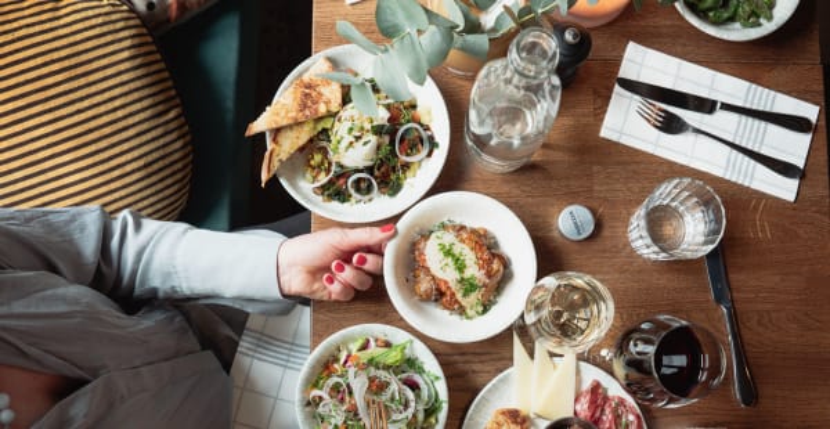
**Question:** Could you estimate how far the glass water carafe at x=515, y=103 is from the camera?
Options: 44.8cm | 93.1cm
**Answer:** 93.1cm

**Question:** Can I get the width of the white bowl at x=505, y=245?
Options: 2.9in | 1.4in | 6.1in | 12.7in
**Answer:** 6.1in

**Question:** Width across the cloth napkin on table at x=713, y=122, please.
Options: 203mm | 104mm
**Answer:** 104mm

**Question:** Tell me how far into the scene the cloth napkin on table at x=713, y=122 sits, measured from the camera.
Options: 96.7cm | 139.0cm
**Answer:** 96.7cm

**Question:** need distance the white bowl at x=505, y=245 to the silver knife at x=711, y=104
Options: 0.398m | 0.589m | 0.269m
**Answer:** 0.269m

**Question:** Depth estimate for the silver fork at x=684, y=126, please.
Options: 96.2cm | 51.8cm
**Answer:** 96.2cm

